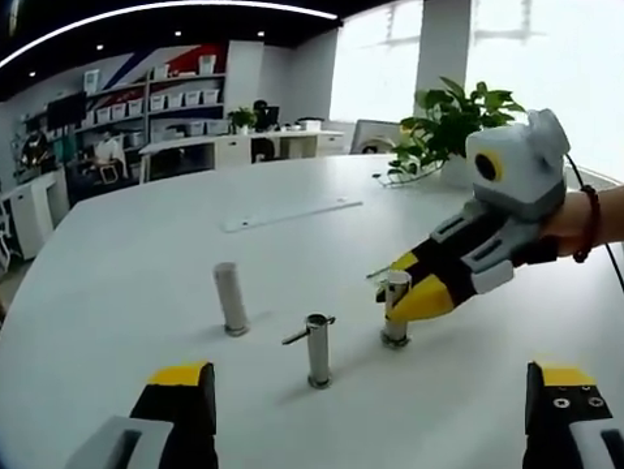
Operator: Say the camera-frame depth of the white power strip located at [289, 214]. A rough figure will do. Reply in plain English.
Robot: Relative to the camera, the white power strip located at [289, 214] sits at a depth of 52 cm.
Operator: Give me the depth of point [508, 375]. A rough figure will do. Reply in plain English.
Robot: From where the picture was taken, point [508, 375] is about 17 cm away.
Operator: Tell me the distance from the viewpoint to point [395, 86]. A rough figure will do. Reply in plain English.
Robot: Measured from the camera, point [395, 86] is 298 cm away.
